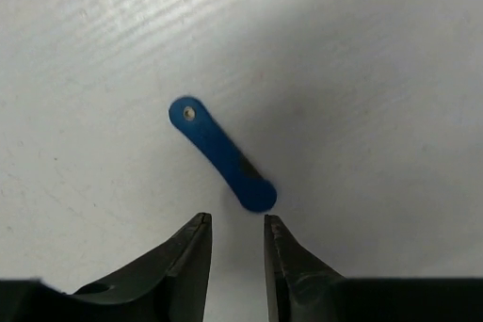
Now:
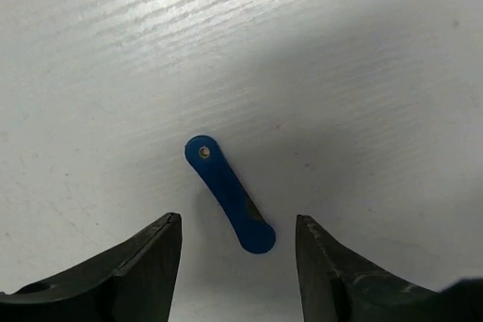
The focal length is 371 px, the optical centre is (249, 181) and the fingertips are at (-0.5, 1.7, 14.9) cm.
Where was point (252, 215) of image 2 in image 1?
[248, 174]
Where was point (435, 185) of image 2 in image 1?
[435, 118]
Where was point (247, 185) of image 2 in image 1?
[238, 141]
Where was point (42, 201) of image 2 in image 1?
[37, 190]
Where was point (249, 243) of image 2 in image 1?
[249, 202]
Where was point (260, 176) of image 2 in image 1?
[250, 131]
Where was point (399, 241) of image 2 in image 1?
[404, 180]
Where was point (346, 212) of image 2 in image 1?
[345, 157]
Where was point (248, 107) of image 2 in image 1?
[230, 63]
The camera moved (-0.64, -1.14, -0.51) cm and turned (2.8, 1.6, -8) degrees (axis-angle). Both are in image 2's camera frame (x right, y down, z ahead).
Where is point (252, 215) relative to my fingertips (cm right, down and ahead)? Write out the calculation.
In image 1: (248, 174)
Lens distortion: small
Corrected for the turn = (248, 174) rotated by (-2.8, -1.6, 8) degrees = (237, 191)
Disparity in y = 191 - 215 = -24 px
Pixels from centre = 191 - 181 = 10 px
Depth = (focal length · move down - pixels from centre · move ahead) / disparity = (371 · (-1.14) - 10 · (-0.51)) / (-24) = (-422.94 - (-5.1)) / (-24) = -417.84 / (-24) = 17.4 cm
Right of the camera = (x - centre x) · depth / focal length = (252 - 249) · 17.4 / 371 = 0.1 cm
Down from the camera = (y - centre y) · depth / focal length = (215 - 181) · 17.4 / 371 = 1.6 cm
From the fingertips = (right, down, depth) - fingertips = (0.1, 1.6, 17.4) - (-0.5, 1.7, 14.9) = (0.6, -0.1, 2.5) cm
Between the fingers? no
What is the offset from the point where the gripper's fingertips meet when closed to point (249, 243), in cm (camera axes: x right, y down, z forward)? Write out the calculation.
In image 1: (249, 202)
Lens distortion: small
Corrected for the turn = (249, 202) rotated by (-2.8, -1.6, 8) degrees = (234, 219)
Disparity in y = 219 - 243 = -24 px
Pixels from centre = 219 - 181 = 38 px
Depth = (focal length · move down - pixels from centre · move ahead) / disparity = (371 · (-1.14) - 38 · (-0.51)) / (-24) = (-422.94 - (-19.38)) / (-24) = -403.56 / (-24) = 16.8 cm
Right of the camera = (x - centre x) · depth / focal length = (249 - 249) · 16.8 / 371 = 0.0 cm
Down from the camera = (y - centre y) · depth / focal length = (243 - 181) · 16.8 / 371 = 2.8 cm
From the fingertips = (right, down, depth) - fingertips = (0.0, 2.8, 16.8) - (-0.5, 1.7, 14.9) = (0.5, 1.1, 1.9) cm
Between the fingers? no
